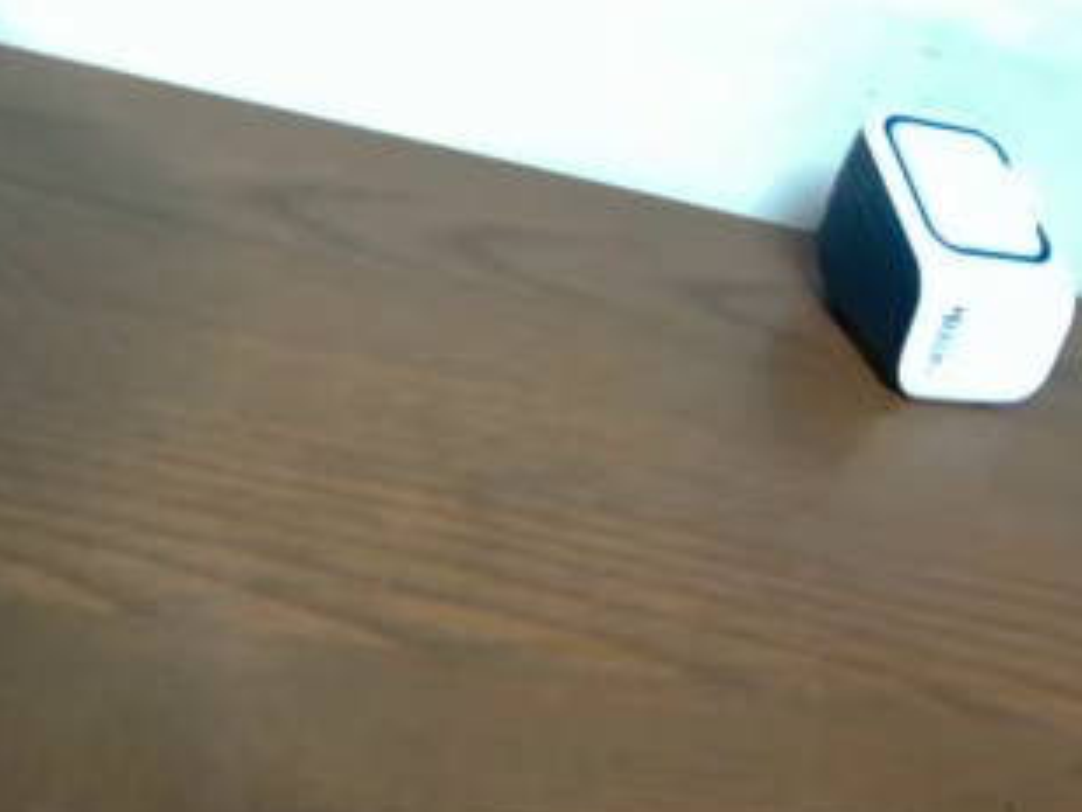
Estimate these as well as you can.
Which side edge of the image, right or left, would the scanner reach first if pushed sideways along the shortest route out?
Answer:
right
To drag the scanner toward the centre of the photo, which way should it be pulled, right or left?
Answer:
left
